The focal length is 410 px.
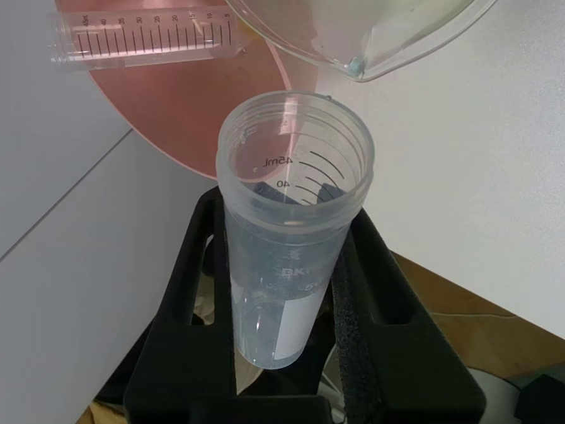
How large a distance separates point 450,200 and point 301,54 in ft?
0.666

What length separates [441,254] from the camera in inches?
13.10

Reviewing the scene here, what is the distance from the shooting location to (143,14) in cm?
20.9

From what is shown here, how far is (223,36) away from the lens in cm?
23.1

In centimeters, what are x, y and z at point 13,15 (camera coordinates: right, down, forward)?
(-17.5, -12.8, 24.7)

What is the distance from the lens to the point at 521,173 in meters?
0.240

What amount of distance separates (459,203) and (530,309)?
11.8 centimetres

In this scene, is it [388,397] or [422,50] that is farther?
[422,50]

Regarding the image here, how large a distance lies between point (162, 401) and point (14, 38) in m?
0.289

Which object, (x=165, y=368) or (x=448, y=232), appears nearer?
(x=165, y=368)

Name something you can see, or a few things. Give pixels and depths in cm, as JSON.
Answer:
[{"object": "empty graduated tube", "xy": [147, 40], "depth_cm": 21.2}]

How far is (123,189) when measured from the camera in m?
0.447

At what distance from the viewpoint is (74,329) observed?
471mm

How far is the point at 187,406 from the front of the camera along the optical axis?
0.210 ft

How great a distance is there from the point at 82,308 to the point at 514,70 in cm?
47.6

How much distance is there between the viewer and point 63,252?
398 mm

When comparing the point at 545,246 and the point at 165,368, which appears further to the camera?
the point at 545,246

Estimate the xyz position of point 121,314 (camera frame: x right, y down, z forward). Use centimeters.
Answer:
(-23.4, 14.8, 56.8)
